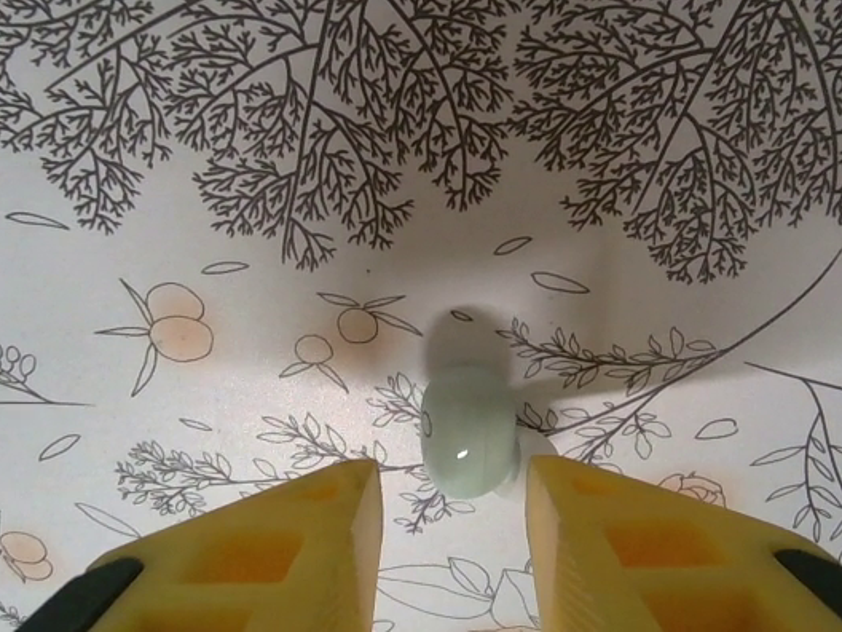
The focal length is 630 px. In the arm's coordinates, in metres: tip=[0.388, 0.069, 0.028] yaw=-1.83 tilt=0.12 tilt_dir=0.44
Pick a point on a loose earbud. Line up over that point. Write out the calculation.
Loose earbud: pixel (469, 442)
Where the gripper would land: (455, 474)
Offset right in the picture ~ 0.003 m
Offset up in the picture ~ 0.006 m
Picture right, in the arm's axes = (cos(yaw), sin(yaw)) = (cos(-1.83), sin(-1.83)) = (-0.256, -0.967)
Picture up, in the arm's axes = (-sin(yaw), cos(yaw)) = (0.967, -0.256)
Move = offset right * picture right + offset up * picture up = 0.003 * (-0.256, -0.967) + 0.006 * (0.967, -0.256) = (0.005, -0.004) m
New position = tip + move = (0.388, 0.069) + (0.005, -0.004) = (0.393, 0.065) m
Distance to move = sqrt(0.005**2 + (-0.004)**2) = 0.006 m
Lined up before the move (within 0.02 m)? 0.006 < 0.02, so yes
